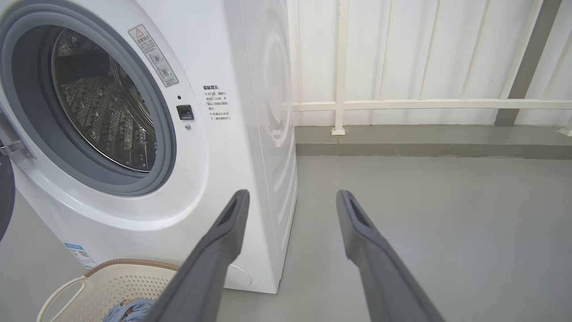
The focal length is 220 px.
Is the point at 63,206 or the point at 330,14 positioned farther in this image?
the point at 330,14

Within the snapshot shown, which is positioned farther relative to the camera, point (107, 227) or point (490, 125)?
point (490, 125)

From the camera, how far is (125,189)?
42.6 centimetres

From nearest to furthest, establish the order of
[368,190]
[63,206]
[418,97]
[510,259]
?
[63,206] → [510,259] → [368,190] → [418,97]

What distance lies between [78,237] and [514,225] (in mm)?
1162

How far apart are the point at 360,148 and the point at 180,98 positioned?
34.15 inches

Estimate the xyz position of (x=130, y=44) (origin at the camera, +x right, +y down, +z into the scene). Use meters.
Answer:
(-0.200, -0.148, 0.279)

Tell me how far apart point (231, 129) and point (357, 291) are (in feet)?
1.52

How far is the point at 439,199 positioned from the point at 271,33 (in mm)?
739

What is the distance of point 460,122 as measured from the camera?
3.479ft

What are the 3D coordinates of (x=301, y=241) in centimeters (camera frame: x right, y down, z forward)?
(4.7, 23.8, 64.5)

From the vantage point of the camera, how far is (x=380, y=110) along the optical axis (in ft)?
3.64

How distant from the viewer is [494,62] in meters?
0.85

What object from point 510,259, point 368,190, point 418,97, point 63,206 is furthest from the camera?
point 418,97

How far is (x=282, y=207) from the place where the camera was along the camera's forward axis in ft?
1.80

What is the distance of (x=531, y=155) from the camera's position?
87.4 cm

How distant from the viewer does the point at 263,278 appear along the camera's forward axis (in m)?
0.46

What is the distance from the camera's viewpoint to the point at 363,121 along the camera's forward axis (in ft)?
3.79

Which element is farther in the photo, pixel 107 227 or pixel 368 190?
pixel 368 190

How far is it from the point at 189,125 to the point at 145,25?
0.433 ft

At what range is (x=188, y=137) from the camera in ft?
1.10

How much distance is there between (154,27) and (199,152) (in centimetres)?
17.1

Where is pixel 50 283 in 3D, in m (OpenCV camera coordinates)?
(-0.661, 0.350, 0.579)
